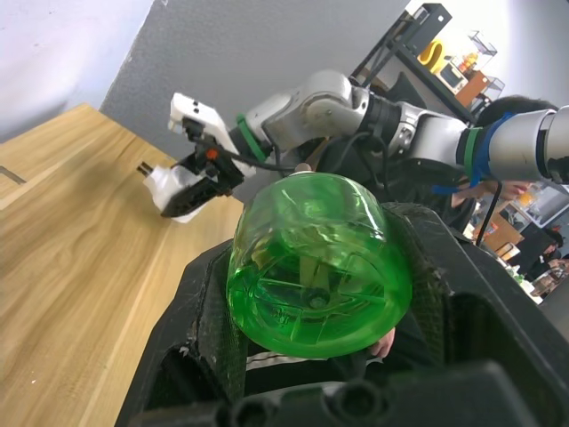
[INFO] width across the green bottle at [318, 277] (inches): 1.5
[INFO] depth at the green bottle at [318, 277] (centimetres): 7.6
